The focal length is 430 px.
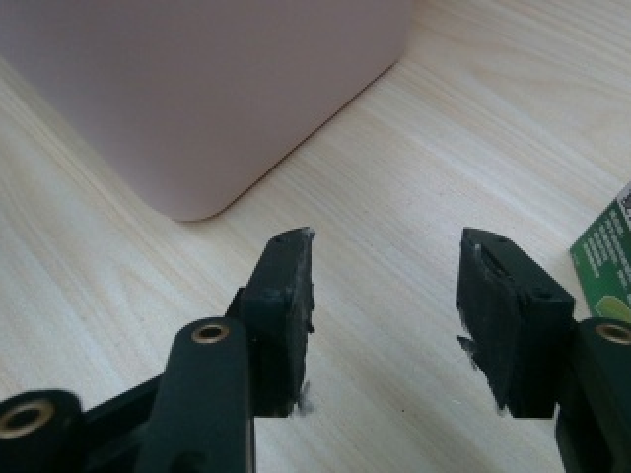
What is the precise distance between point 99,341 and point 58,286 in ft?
0.104

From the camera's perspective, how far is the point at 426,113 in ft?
0.626

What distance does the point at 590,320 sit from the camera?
67 mm

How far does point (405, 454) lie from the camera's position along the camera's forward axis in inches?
5.15

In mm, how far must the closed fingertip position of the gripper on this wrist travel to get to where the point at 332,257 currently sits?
54

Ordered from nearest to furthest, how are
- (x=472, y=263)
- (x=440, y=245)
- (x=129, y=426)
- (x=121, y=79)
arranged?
(x=129, y=426), (x=472, y=263), (x=121, y=79), (x=440, y=245)

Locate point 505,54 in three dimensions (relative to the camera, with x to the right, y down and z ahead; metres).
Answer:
(0.093, -0.089, 0.201)

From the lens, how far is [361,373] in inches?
5.66

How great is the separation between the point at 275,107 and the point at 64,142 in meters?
0.114

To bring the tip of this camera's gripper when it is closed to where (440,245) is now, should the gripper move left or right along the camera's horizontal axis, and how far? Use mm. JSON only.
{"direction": "right", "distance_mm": 30}

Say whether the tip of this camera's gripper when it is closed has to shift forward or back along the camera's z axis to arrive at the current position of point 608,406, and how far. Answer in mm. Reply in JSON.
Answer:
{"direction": "back", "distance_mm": 59}

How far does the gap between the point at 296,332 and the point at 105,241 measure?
132 mm

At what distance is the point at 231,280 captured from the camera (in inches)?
6.53

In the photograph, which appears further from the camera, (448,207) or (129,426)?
(448,207)

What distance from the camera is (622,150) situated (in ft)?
0.556

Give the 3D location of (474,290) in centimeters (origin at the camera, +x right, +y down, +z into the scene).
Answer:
(3.4, 1.2, 9.0)

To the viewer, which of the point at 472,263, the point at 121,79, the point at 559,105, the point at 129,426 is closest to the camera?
the point at 129,426

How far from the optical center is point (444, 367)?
141 mm

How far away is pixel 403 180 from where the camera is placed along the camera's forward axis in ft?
0.579

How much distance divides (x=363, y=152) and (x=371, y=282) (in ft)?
0.197

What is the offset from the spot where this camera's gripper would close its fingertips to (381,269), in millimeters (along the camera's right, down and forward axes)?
(7, 6, 49)

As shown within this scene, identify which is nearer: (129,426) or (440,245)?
(129,426)

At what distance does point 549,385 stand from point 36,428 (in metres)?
0.076

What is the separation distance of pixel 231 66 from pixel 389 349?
0.106 m

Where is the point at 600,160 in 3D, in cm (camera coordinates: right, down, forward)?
(11.8, -3.2, 16.8)

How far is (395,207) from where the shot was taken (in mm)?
171

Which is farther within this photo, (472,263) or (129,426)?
(472,263)
